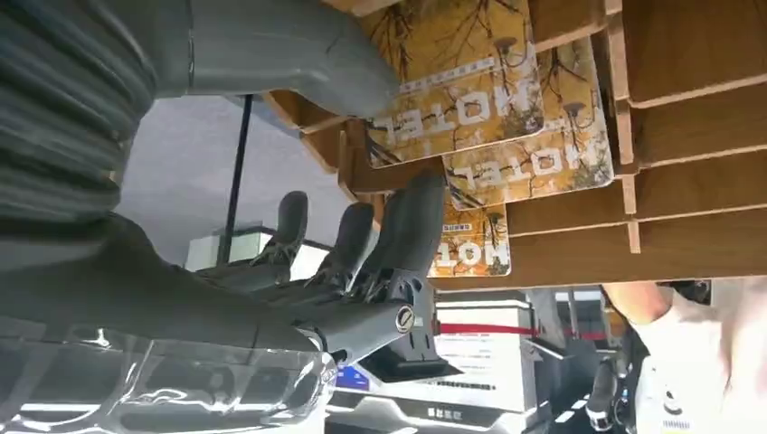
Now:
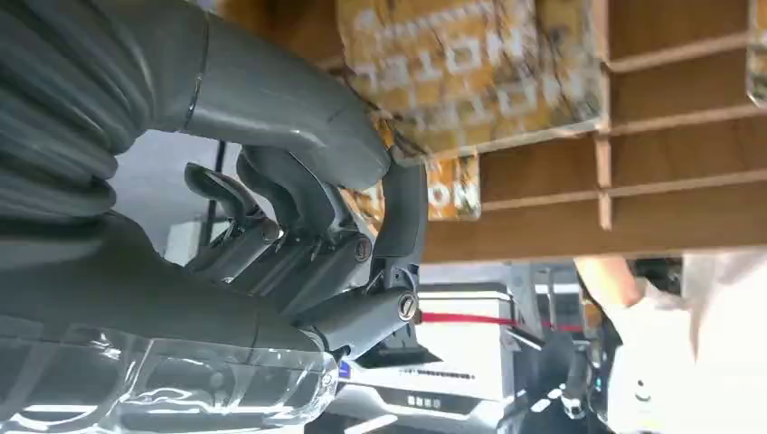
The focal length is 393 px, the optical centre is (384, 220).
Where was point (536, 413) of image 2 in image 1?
[560, 424]
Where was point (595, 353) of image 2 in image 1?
[620, 364]
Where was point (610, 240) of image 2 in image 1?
[640, 264]
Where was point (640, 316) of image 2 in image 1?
[667, 328]
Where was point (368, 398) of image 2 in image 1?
[388, 410]
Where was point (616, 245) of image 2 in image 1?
[645, 270]
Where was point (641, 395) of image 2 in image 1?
[671, 407]
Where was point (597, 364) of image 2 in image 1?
[623, 375]
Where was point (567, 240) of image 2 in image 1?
[596, 265]
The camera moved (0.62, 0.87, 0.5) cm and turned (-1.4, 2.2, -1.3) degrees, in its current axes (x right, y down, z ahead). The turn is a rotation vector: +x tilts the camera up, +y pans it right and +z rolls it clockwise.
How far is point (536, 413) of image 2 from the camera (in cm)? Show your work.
Match in image 1: (560, 424)
Lens distortion: small
Corrected for the turn = (560, 424) rotated by (1.4, -2.2, 1.3) degrees = (536, 412)
Shift in y = 412 - 413 = -1 px, too small to triangulate
Depth: about 510.1 cm
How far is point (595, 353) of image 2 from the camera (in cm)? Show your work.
Match in image 1: (620, 364)
Lens distortion: small
Corrected for the turn = (620, 364) rotated by (1.4, -2.2, 1.3) degrees = (595, 355)
Shift in y = 355 - 353 = 2 px, too small to triangulate
Depth: about 172.2 cm
